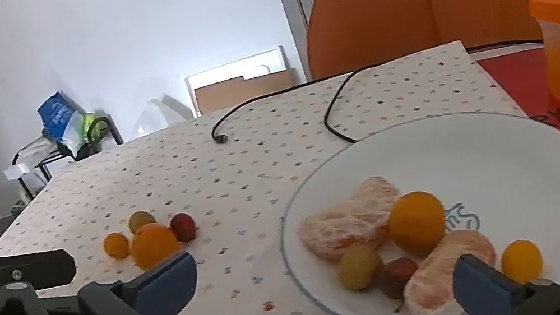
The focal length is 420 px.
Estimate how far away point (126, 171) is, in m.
0.514
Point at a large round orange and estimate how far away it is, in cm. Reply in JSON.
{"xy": [156, 242], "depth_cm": 30.3}
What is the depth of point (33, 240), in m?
0.424
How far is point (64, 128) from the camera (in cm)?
167.7
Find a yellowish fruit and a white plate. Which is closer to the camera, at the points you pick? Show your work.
Yellowish fruit: at (417, 215), depth ≈ 23.4 cm
White plate: at (508, 177), depth ≈ 27.3 cm
Compare the depths: 23.4 < 27.3
Closer: yellowish fruit
